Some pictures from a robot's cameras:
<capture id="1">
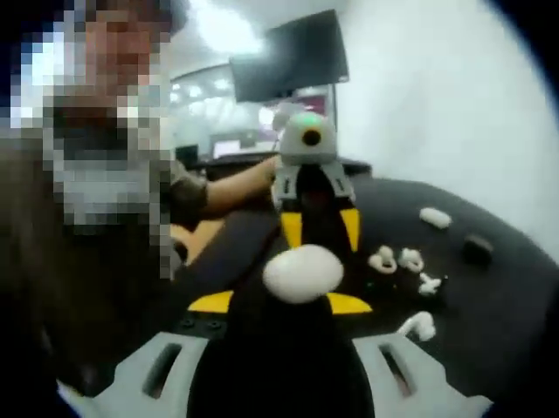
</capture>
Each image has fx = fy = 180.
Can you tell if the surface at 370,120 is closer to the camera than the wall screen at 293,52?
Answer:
Nope.
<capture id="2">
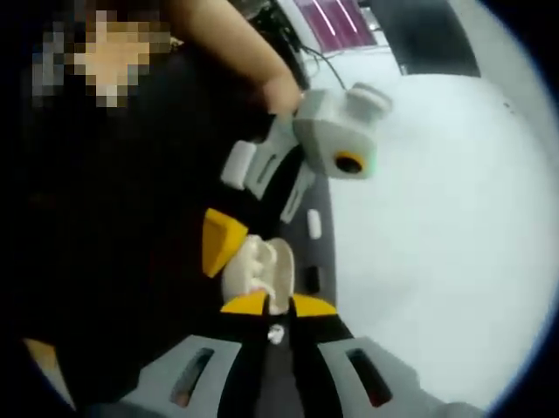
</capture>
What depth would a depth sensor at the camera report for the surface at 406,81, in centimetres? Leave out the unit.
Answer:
73.3
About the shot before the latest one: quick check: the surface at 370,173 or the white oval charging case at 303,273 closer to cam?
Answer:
white oval charging case at 303,273
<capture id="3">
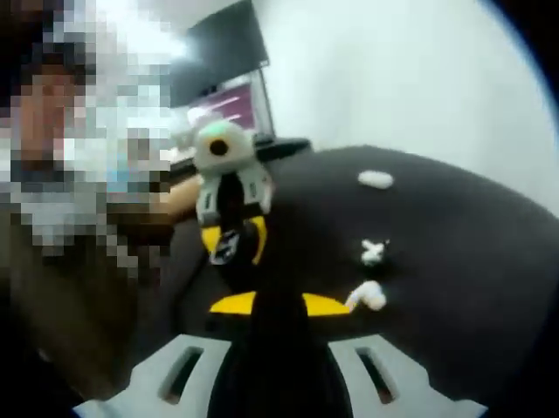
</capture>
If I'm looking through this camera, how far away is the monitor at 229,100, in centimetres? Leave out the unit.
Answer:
69.4
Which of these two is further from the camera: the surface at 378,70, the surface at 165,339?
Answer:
surface at 378,70
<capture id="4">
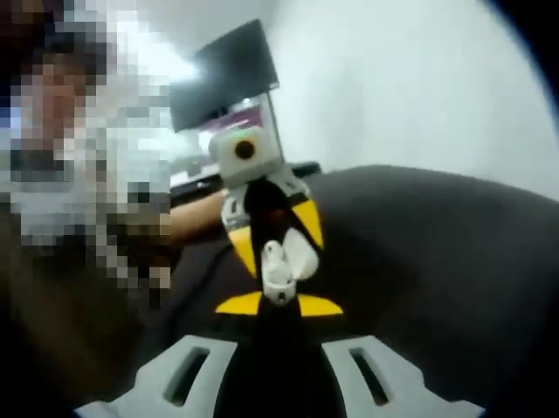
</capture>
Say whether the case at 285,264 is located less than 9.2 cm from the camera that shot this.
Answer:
Nope.
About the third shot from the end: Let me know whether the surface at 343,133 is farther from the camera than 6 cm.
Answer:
Yep.
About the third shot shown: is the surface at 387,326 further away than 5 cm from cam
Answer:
Yep.
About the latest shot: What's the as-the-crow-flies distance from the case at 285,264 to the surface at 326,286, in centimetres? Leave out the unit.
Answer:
4.0
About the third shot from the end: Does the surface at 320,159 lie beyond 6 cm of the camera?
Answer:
Yep.
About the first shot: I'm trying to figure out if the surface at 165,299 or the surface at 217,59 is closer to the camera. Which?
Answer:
surface at 165,299
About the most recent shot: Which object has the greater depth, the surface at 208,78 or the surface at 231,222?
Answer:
surface at 208,78
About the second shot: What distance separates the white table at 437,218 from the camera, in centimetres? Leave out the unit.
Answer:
50.5
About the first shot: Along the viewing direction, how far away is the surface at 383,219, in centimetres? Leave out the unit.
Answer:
28.0
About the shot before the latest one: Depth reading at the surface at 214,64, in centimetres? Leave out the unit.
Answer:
57.5
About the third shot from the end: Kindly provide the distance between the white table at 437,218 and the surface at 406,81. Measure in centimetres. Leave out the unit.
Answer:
89.2
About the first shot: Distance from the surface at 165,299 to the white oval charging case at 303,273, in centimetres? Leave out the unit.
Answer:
12.2
